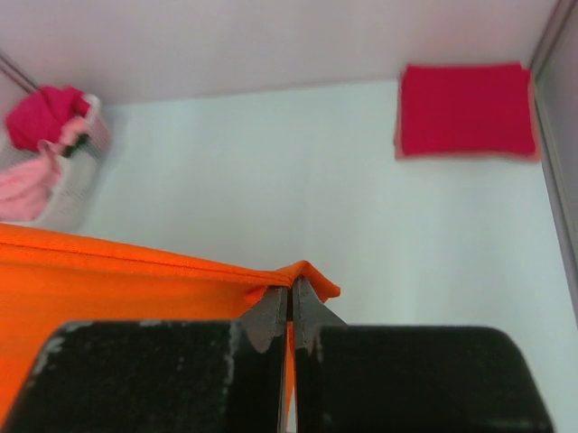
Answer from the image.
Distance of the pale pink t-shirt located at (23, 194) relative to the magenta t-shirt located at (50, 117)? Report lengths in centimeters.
~20.0 centimetres

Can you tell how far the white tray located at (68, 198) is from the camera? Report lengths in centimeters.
~75.2 centimetres

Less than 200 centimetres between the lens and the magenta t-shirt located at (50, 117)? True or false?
true

